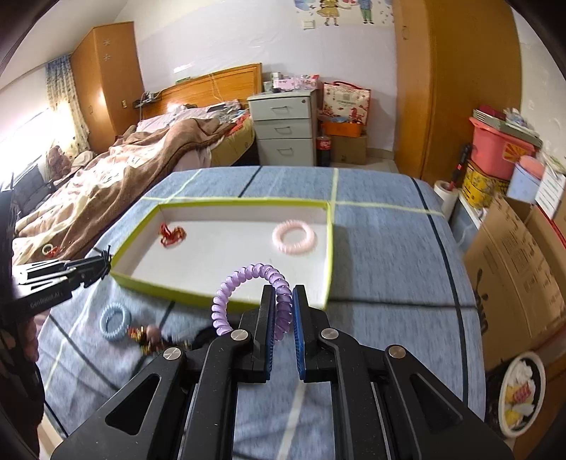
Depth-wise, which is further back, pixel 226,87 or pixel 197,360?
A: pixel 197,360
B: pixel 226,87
B
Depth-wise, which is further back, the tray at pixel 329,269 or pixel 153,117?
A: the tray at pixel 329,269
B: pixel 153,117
B
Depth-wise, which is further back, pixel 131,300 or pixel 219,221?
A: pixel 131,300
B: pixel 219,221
B
